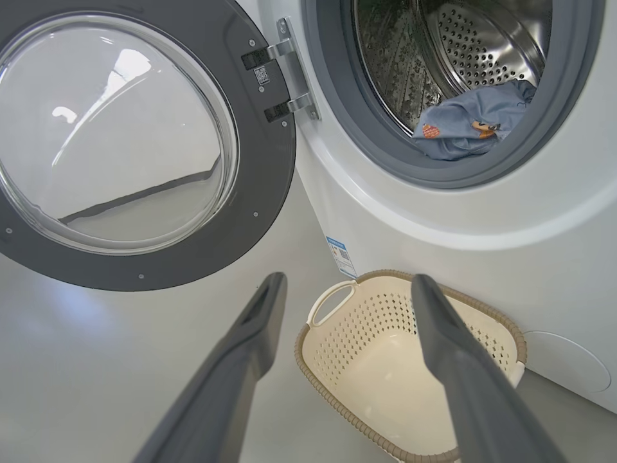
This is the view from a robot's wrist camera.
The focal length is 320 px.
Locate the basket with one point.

(371, 315)

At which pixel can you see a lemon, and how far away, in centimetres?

I can't find the lemon in this picture.

